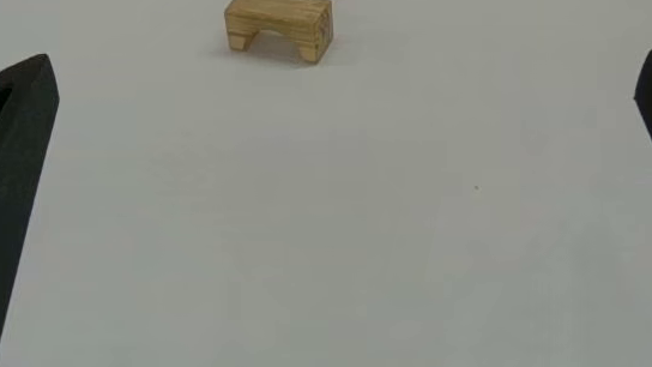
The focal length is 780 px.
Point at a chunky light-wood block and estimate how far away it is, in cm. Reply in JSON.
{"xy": [260, 11], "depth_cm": 47.0}
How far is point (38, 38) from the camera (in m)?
0.523
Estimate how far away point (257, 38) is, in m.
0.502
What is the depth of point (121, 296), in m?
0.361
